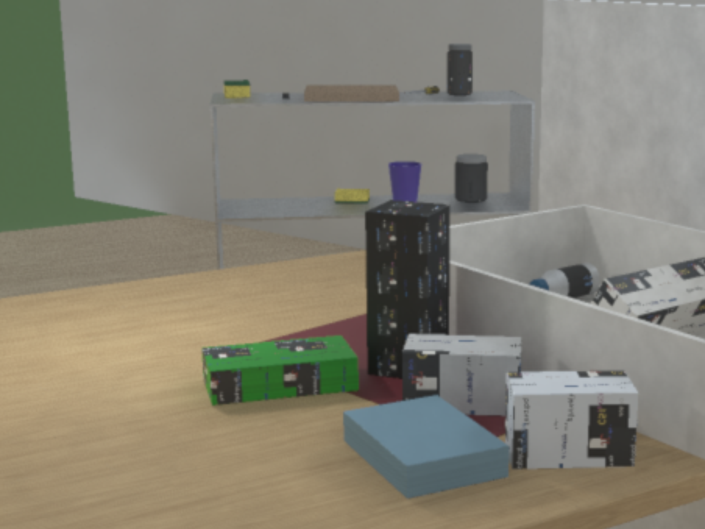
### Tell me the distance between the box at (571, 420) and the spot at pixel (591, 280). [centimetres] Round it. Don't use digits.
sixty-one centimetres

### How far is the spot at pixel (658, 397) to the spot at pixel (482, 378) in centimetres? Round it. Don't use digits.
nineteen centimetres

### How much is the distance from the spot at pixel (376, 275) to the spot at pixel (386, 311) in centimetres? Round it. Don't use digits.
four centimetres

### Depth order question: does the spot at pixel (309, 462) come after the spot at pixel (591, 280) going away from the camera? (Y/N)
N

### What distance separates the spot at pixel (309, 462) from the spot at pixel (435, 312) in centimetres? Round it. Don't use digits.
thirty centimetres

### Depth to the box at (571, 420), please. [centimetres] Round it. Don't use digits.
one hundred fourteen centimetres

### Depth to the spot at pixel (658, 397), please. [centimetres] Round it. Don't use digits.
one hundred twenty centimetres

